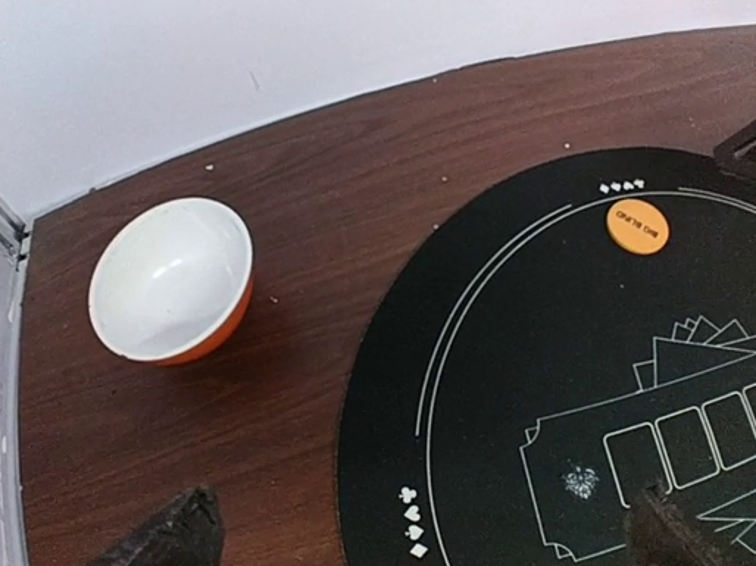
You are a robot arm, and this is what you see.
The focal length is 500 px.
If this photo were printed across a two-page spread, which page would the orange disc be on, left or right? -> Right.
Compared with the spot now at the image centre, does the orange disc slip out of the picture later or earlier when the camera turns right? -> Later.
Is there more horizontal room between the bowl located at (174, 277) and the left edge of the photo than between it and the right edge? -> No.
